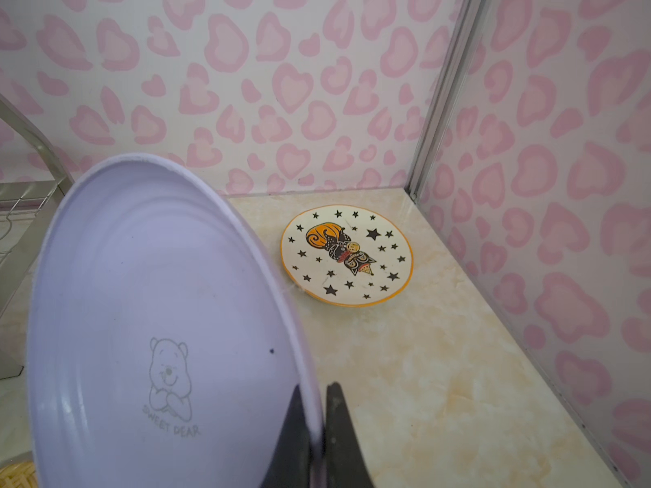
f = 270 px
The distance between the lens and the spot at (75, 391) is 6.1 inches.
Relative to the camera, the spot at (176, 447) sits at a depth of 5.3 inches.
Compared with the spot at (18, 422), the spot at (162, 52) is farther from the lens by 6.1 inches.
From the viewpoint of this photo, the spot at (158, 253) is 5.5 inches away.
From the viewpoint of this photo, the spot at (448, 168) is 23.2 inches away.
